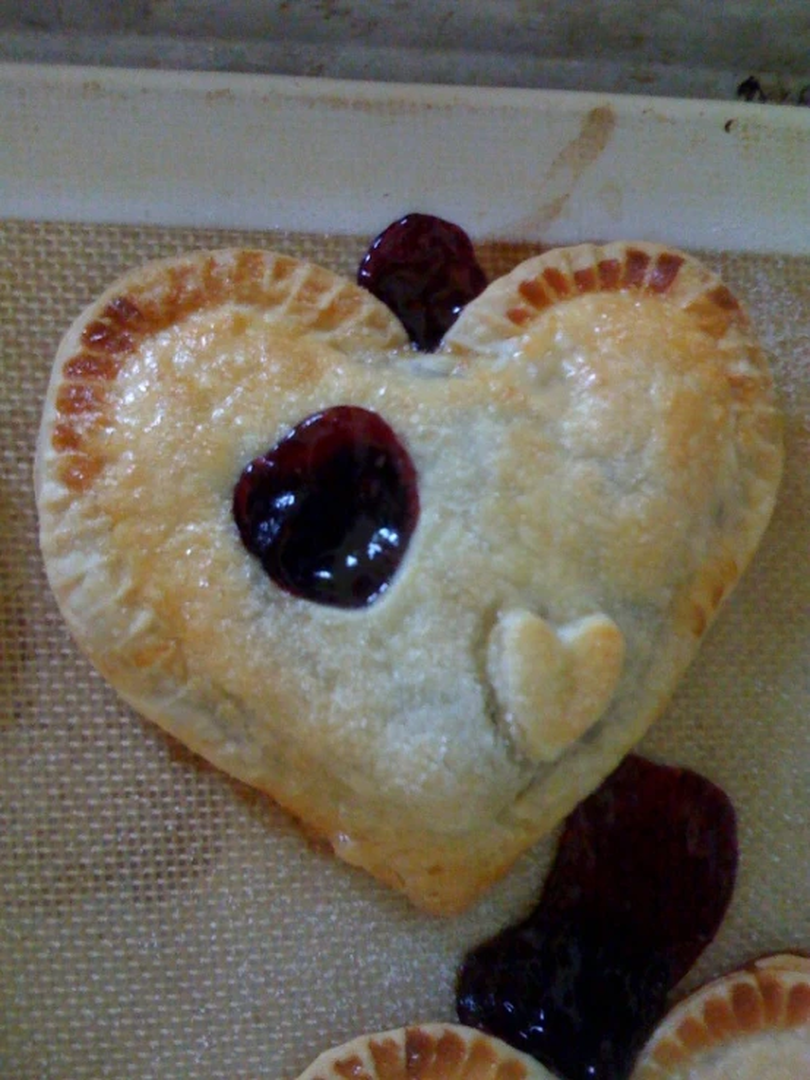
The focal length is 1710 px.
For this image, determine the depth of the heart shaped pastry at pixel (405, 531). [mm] 238 millimeters
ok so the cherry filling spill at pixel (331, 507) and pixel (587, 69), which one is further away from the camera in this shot pixel (587, 69)
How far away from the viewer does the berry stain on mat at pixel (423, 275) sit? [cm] 25.7 centimeters
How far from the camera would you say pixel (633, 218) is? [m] 0.264 meters
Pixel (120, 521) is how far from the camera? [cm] 23.9 centimeters
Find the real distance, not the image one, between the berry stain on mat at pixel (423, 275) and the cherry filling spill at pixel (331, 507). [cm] 4.2 centimeters
